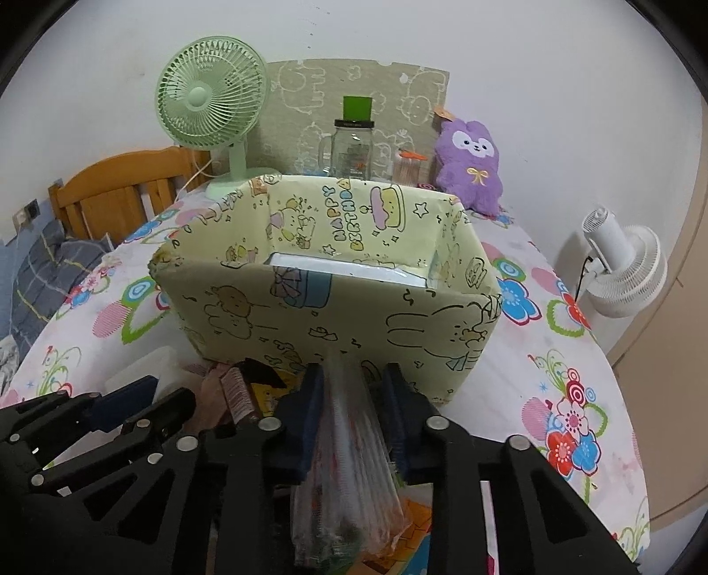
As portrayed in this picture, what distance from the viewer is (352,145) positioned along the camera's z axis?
0.414 metres

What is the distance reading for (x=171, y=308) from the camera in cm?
14.7

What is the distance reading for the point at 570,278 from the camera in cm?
68.2

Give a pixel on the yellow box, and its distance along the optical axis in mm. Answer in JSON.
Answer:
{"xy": [336, 310], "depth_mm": 126}

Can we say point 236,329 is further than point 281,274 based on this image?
Yes

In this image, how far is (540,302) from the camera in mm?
269

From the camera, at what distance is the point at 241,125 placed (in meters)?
0.352

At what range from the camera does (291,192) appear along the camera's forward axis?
0.238 meters

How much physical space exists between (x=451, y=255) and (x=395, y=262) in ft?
0.266

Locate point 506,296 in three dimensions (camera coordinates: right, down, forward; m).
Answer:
(0.175, -0.008, 0.273)

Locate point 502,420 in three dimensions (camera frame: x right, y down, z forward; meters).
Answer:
(0.110, 0.086, 0.164)

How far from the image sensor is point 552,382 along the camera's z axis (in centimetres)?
18.5

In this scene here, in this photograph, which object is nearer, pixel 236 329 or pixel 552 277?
pixel 236 329

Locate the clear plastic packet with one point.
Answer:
(349,451)

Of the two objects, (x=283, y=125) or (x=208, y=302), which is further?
(x=283, y=125)

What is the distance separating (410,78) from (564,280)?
2.442 ft

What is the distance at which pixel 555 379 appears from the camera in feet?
0.618

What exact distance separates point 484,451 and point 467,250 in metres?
0.127

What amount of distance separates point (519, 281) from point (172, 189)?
2.731 feet
